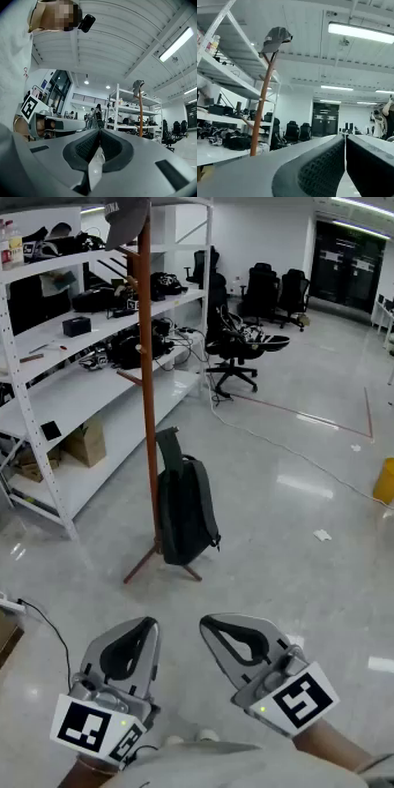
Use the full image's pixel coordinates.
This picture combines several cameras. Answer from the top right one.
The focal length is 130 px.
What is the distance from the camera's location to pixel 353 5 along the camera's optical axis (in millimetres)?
1330

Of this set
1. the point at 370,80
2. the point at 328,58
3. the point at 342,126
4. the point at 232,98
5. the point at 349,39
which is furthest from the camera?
the point at 232,98

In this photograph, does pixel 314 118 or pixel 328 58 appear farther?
pixel 314 118

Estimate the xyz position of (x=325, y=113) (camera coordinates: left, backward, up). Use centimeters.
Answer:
(-125.7, -543.9, -67.2)

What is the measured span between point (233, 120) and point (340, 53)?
8.964 ft

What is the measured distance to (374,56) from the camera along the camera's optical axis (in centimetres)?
267.8

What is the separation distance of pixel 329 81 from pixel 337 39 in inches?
95.59

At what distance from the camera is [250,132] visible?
280.4 cm

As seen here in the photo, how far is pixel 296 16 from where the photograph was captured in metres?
2.105

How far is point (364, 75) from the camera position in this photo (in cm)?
370.3

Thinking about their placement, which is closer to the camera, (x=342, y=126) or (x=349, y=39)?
(x=349, y=39)

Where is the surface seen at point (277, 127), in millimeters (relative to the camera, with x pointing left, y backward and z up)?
(412, -3090, -651)

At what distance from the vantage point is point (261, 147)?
2.227 metres

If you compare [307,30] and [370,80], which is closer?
[307,30]

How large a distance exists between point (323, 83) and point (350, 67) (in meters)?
1.732

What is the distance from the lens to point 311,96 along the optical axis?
5692 mm

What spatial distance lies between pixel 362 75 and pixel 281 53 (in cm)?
265.1

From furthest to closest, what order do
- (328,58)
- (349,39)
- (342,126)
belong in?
(342,126), (328,58), (349,39)

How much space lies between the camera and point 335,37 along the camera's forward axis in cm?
239.4

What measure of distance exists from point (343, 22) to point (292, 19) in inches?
38.34

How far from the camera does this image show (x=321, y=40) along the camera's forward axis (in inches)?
103.46

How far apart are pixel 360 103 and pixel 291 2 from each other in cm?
466.2

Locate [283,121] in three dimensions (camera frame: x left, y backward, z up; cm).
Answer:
(52.5, -590.1, -99.0)
